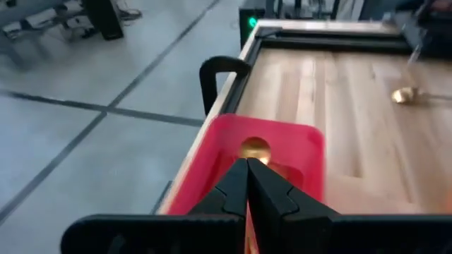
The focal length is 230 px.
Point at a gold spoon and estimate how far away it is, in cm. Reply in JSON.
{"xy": [255, 147], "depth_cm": 27.4}
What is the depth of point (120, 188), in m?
1.276
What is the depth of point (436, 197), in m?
0.248
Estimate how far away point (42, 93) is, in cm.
213.2
